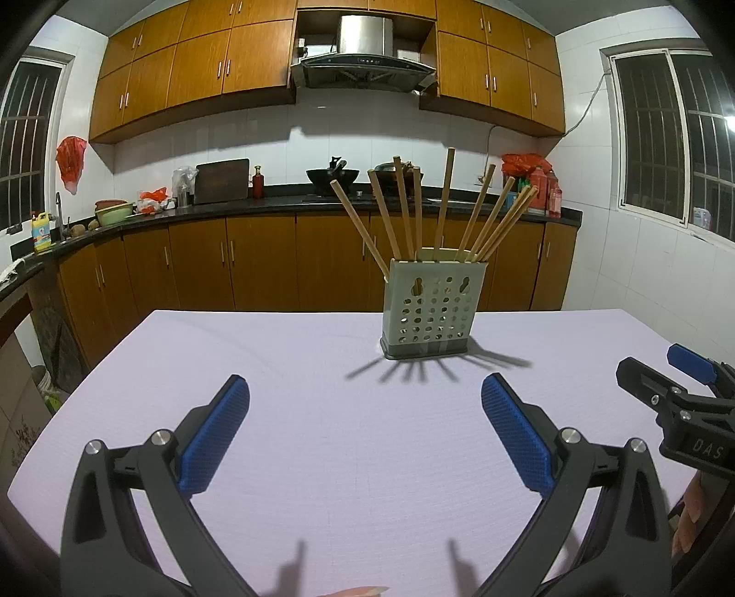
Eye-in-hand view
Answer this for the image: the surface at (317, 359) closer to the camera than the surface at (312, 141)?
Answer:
yes
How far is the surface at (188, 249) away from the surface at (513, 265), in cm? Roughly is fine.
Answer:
197 cm
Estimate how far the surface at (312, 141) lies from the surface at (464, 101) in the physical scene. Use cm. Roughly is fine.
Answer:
106 cm
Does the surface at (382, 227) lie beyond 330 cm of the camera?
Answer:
no
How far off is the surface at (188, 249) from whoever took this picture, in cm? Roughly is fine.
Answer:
132 cm
